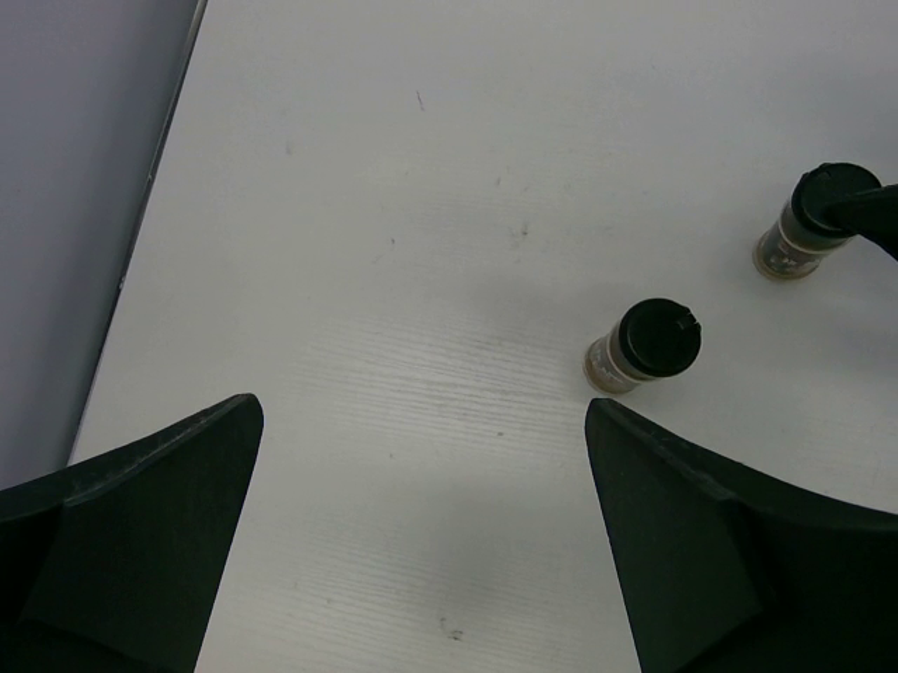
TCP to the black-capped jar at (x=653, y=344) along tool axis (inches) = 3.6
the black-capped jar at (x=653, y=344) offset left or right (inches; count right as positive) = 4.3
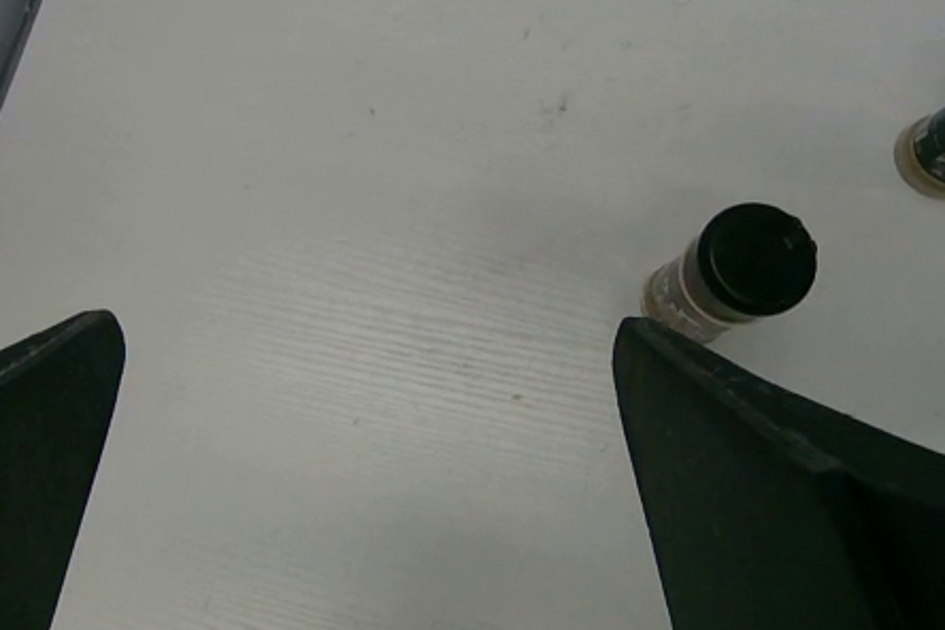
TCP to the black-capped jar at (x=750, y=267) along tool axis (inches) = 3.7
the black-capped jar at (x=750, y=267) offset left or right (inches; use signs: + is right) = 5.0
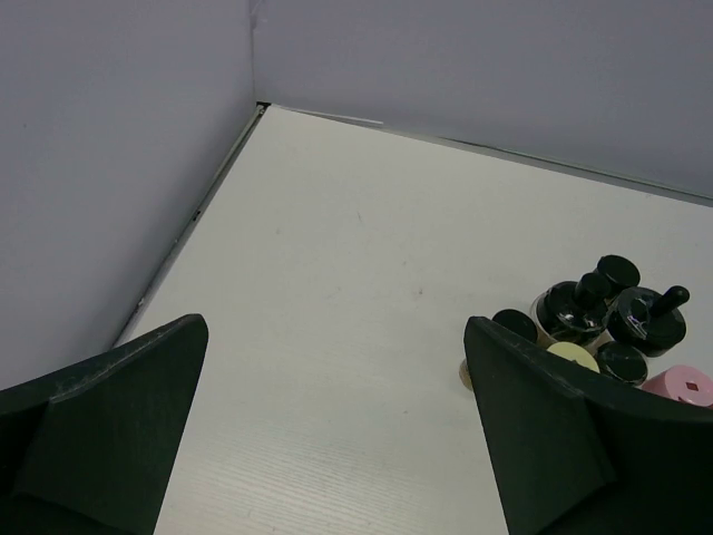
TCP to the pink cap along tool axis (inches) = 2.9
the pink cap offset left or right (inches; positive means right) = 10.8
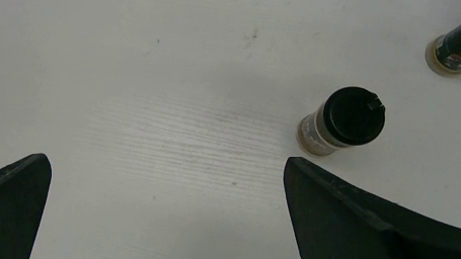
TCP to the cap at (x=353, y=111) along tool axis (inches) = 3.6
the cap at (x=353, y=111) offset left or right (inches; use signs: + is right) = 4.7
